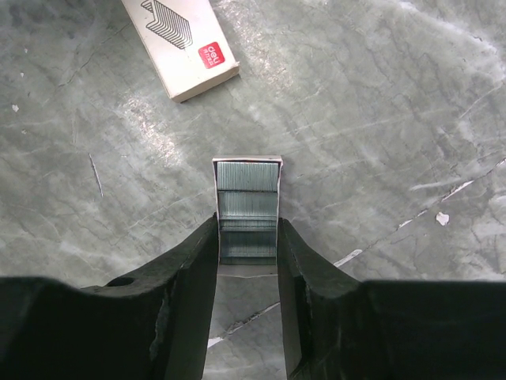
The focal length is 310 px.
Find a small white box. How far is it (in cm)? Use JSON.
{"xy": [179, 32], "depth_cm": 12.1}
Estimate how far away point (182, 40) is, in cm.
12.1
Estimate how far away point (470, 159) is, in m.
0.147
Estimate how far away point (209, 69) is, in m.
0.124
